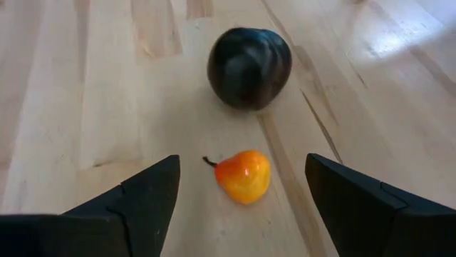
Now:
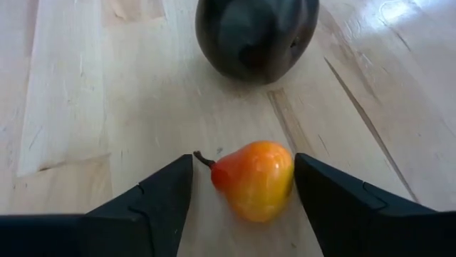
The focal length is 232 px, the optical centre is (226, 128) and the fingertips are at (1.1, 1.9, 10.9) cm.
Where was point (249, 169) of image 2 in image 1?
[240, 168]
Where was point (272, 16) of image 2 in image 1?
[257, 68]
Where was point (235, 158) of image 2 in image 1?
[231, 162]
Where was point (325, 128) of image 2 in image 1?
[298, 143]
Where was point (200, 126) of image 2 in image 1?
[207, 138]
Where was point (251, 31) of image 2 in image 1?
[244, 76]
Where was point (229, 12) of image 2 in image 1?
[230, 63]
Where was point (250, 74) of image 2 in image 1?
[243, 104]
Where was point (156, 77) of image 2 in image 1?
[175, 100]
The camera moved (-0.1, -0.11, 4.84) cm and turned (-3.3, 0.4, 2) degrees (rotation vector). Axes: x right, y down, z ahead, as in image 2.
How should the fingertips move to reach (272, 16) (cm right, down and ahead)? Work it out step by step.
In image 1: (257, 68)
Lens distortion: small
Without the rotation = (257, 68) rotated by (3.3, -0.4, -2) degrees = (253, 53)
Disparity in y = 53 - 16 = 37 px
Pixels from centre = 53 - 128 = -75 px
Depth = (focal length * move down - pixels from centre * move ahead) / disparity = (232 * (-0.11) - (-75) * 4.84) / 37 = (-25.52 - (-363)) / 37 = 337.48 / 37 = 9.1 cm
Right of the camera = (x - centre x) * depth / focal length = (272 - 226) * 9.1 / 232 = 1.8 cm
Down from the camera = (y - centre y) * depth / focal length = (16 - 128) * 9.1 / 232 = -4.4 cm
From the fingertips = (right, down, depth) - fingertips = (1.8, -4.4, 9.1) - (1.1, 1.9, 10.9) = (0.7, -6.3, -1.8) cm
Between the fingers? no
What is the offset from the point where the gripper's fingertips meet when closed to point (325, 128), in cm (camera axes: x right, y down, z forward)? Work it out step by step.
In image 1: (298, 143)
Lens distortion: small
Without the rotation = (298, 143) rotated by (3.3, -0.4, -2) degrees = (296, 127)
Disparity in x = 296 - 325 = -29 px
Pixels from centre = 296 - 226 = 70 px
Depth = (focal length * move right - pixels from centre * move ahead) / disparity = (232 * (-0.1) - 70 * 4.84) / (-29) = (-23.2 - 338.8) / (-29) = -362 / (-29) = 12.5 cm
Right of the camera = (x - centre x) * depth / focal length = (325 - 226) * 12.5 / 232 = 5.3 cm
Down from the camera = (y - centre y) * depth / focal length = (128 - 128) * 12.5 / 232 = 0.0 cm
From the fingertips = (right, down, depth) - fingertips = (5.3, 0.0, 12.5) - (1.1, 1.9, 10.9) = (4.2, -1.9, 1.6) cm
Between the fingers? no
